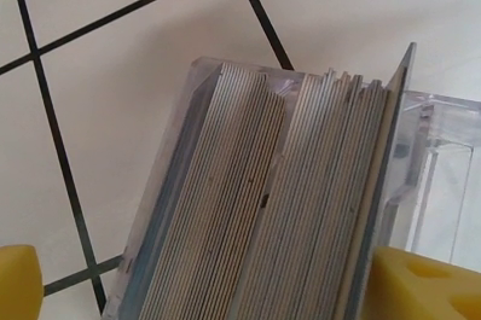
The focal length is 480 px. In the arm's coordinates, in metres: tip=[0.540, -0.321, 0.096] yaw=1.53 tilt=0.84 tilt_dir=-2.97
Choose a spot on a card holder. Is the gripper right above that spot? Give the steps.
Card holder: at (441, 164)
Where the gripper would land: (248, 269)
Error right in the picture ≈ 0.068 m
Error up in the picture ≈ 0.034 m
Picture right, in the arm's axes = (cos(yaw), sin(yaw)) = (cos(1.53), sin(1.53)) = (0.041, 0.999)
Picture up, in the arm's axes = (-sin(yaw), cos(yaw)) = (-0.999, 0.041)
Move = error right × picture right + error up × picture up = 0.068 × (0.041, 0.999) + 0.034 × (-0.999, 0.041) = (-0.031, 0.069) m
Goal = tip + move = (0.540, -0.321) + (-0.031, 0.069) = (0.509, -0.252) m
Distance to move = √((-0.031)² + 0.069²) = 0.076 m
Lined up (within 0.02 m)? 0.076 ≥ 0.02, so no
